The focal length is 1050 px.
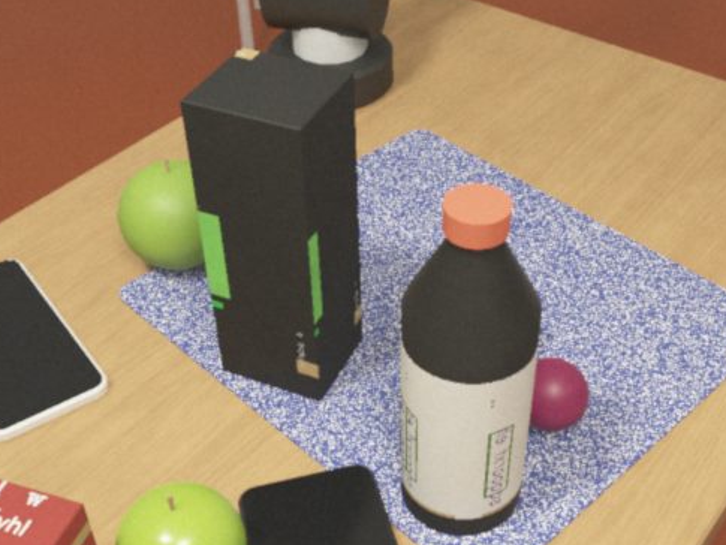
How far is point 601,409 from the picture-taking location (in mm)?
615

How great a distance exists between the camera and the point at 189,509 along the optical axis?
49.8cm

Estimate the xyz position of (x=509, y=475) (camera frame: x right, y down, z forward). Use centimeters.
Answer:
(7.5, 10.3, 52.9)

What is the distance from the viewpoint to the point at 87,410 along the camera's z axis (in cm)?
62.8

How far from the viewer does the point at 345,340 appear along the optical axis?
637mm

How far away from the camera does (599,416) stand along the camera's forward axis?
2.004ft

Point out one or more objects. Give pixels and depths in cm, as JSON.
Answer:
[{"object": "phone", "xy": [8, 349], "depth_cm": 65.9}, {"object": "box", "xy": [279, 216], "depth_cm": 54.6}, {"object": "bottle", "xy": [467, 370], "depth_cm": 47.0}]

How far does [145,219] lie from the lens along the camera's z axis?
68.1cm

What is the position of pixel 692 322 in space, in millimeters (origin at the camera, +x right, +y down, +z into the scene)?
(213, 32, 672)

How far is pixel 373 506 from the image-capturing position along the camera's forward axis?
55.5 centimetres

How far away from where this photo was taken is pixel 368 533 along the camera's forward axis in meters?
0.54
